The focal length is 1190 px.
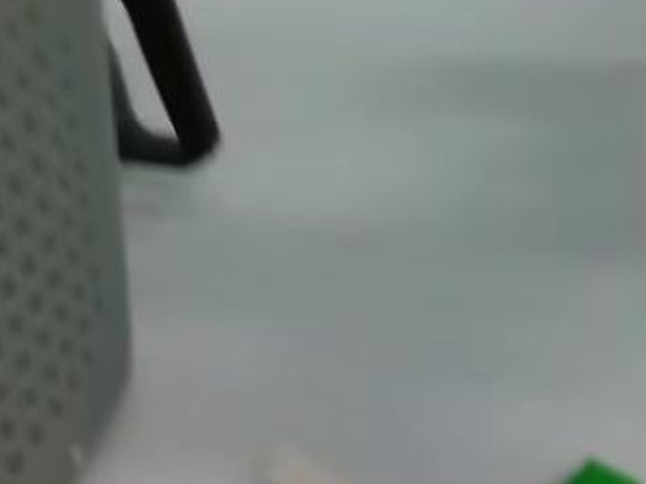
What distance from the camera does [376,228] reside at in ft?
1.42

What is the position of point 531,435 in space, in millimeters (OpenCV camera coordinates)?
(58, 54, 332)

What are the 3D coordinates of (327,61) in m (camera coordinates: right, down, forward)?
(0.002, -0.086, 0.567)

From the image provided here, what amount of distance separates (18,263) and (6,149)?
0.086ft

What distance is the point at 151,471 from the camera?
32.7cm

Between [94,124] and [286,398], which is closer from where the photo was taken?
[94,124]

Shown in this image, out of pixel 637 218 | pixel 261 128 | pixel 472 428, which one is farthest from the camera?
pixel 261 128

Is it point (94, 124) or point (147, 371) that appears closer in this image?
point (94, 124)

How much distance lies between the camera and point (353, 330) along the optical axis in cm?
37.9

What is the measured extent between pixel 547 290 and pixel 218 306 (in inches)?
4.29

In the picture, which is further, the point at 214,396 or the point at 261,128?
the point at 261,128

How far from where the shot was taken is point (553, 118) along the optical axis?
504mm

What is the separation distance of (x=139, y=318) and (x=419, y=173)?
0.444 ft

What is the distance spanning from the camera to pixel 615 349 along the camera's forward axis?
364 mm

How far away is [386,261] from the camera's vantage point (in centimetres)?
41.3

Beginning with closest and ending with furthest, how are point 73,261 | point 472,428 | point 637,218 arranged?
1. point 73,261
2. point 472,428
3. point 637,218

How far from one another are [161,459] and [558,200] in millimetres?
190

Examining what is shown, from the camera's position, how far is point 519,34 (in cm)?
58.7

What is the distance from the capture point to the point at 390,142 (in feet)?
1.61

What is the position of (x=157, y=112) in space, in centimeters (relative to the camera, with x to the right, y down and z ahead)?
(-7.1, -5.6, 51.3)

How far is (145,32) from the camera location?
15.89 inches

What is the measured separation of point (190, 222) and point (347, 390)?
0.385 feet

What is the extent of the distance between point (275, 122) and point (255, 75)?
0.05m
